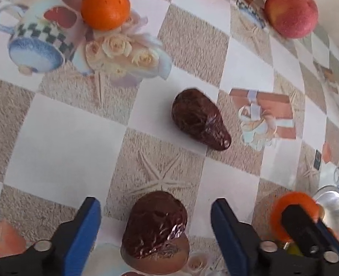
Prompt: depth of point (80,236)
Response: 0.080 metres

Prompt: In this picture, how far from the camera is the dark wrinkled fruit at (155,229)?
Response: 0.120 metres

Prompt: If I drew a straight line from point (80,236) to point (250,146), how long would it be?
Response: 0.166 metres

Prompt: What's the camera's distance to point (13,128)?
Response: 0.117 metres

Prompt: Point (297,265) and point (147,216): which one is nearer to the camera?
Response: point (297,265)

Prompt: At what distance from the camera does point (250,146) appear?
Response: 0.201 metres

